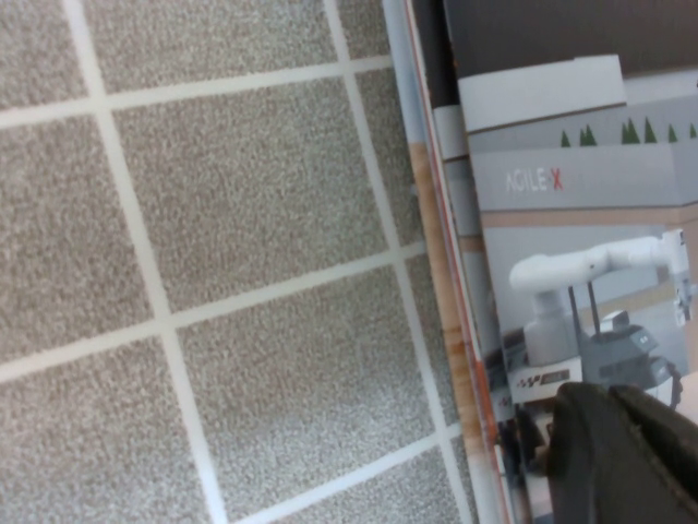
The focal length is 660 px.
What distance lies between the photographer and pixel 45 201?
13.0 cm

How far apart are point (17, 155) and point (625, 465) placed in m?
0.12

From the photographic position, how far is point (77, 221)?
13.2 cm

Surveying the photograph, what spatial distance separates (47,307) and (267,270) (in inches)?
1.77

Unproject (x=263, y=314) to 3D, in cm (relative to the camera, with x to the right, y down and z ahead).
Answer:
(-1.8, 1.0, 14.6)

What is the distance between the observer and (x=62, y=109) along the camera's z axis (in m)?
0.13

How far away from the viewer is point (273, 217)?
14.8 cm

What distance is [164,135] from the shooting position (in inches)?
5.52

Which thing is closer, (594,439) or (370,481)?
(594,439)

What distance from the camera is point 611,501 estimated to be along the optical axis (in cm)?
7.7

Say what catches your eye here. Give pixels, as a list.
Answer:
- book (567, 218)

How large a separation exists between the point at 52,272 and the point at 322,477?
72 millimetres

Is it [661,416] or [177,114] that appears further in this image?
[177,114]

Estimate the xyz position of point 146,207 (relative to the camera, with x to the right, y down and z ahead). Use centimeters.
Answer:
(-4.1, -1.3, 13.7)

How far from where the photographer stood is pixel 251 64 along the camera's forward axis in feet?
0.49

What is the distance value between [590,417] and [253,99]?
97mm

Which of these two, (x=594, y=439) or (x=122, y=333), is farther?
(x=122, y=333)

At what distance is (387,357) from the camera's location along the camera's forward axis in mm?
157
